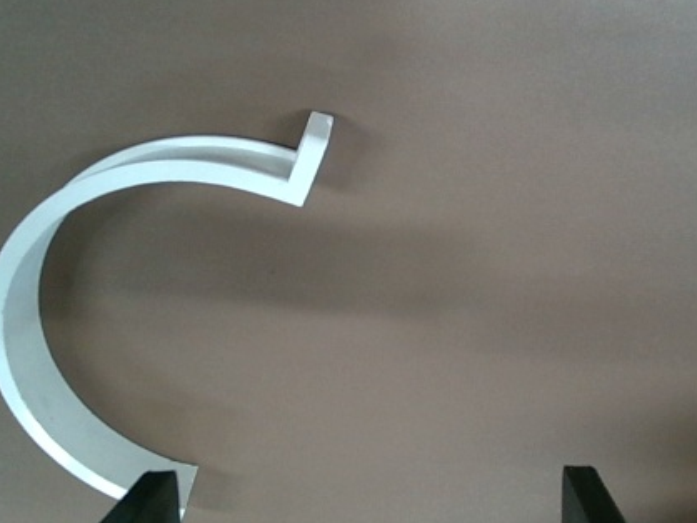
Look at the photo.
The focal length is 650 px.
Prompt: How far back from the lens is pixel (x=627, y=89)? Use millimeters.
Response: Around 215 mm.

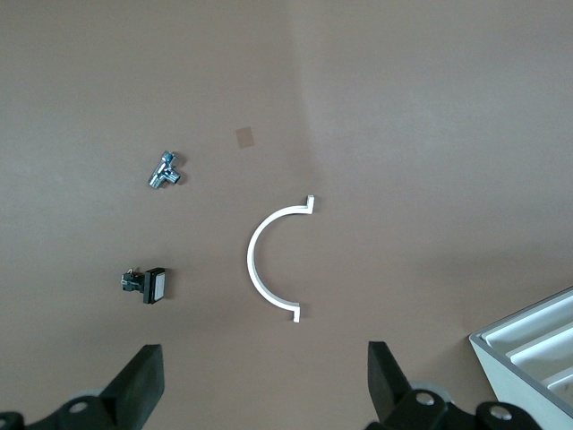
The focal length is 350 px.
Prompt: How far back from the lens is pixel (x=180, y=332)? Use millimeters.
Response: Around 560 mm.

